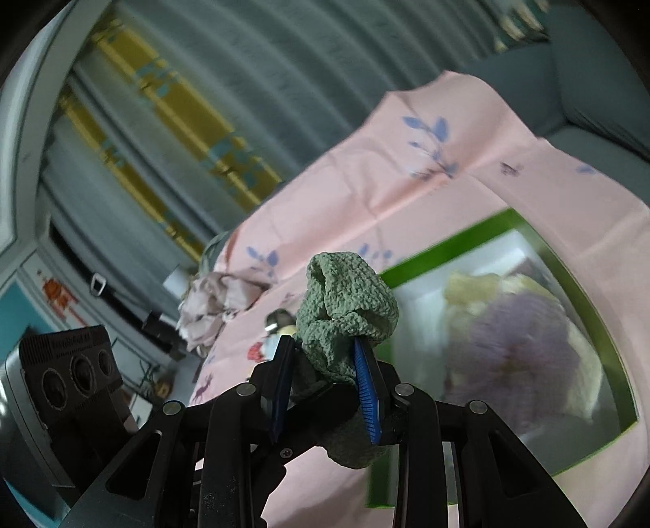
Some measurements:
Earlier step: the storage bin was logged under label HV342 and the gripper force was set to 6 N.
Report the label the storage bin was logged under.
HV342
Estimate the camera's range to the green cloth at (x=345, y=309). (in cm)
That's 11.3 centimetres.
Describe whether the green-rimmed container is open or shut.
It is open at the top.
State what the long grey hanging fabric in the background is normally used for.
It is normally used as a curtain to block light and give privacy.
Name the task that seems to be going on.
Putting cloths into a box
